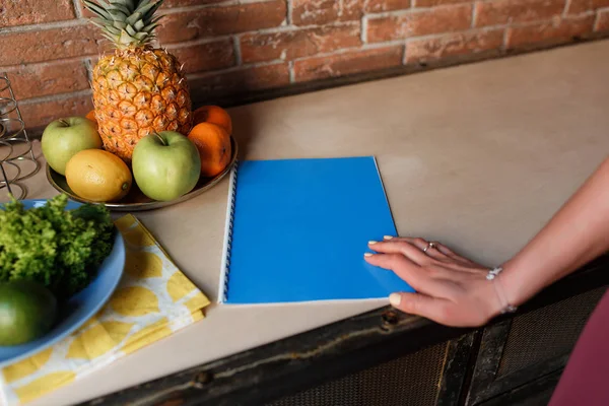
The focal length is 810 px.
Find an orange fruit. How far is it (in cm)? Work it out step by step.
Location: (211, 147)
Edges: (205, 123), (218, 173)
Size in the image = sqrt((218 - 205)^2 + (173 - 123)^2) = 52 px
Physical size: about 6.7 cm
Distance = focal length * physical size / size in the image = 810 * 6.7 / 52 = 104.4 cm
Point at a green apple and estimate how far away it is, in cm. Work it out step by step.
Location: (165, 165)
Edges: (135, 147), (196, 183)
Size in the image = sqrt((196 - 135)^2 + (183 - 147)^2) = 71 px
Physical size: about 8.6 cm
Distance = focal length * physical size / size in the image = 810 * 8.6 / 71 = 98.1 cm
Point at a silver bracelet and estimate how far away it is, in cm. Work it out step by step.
Location: (499, 289)
Edges: (491, 269), (509, 312)
Size in the image = sqrt((509 - 491)^2 + (312 - 269)^2) = 47 px
Physical size: about 5.1 cm
Distance = focal length * physical size / size in the image = 810 * 5.1 / 47 = 87.9 cm
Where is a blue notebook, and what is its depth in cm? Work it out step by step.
Location: (306, 231)
Edges: (224, 246), (391, 217)
Size in the image = sqrt((391 - 224)^2 + (246 - 217)^2) = 169 px
Physical size: about 20.8 cm
Distance = focal length * physical size / size in the image = 810 * 20.8 / 169 = 99.7 cm
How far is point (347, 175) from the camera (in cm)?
110.7
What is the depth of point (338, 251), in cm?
96.8
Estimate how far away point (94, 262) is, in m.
0.885
